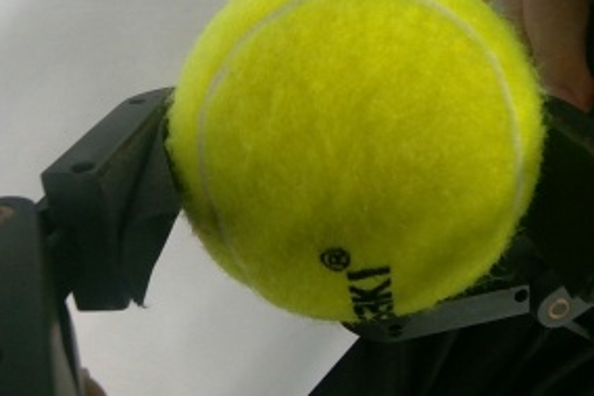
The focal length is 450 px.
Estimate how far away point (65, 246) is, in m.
0.072
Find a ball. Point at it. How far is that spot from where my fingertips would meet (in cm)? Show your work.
Where the fingertips would meet: pixel (341, 126), depth ≈ 10.8 cm
Ball: pixel (353, 134), depth ≈ 7.3 cm
Ahead = object depth - fingertip depth = 7.3 - 10.8 = -3.5 cm
Right of the fingertips ≈ 0.0 cm
Down from the fingertips ≈ 0.3 cm
Total distance = sqrt(ahead^2 + right^2 + down^2) = sqrt((-3.5)^2 + 0.0^2 + 0.3^2) = 3.5 cm
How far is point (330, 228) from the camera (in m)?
0.079
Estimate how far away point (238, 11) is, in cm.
7.8
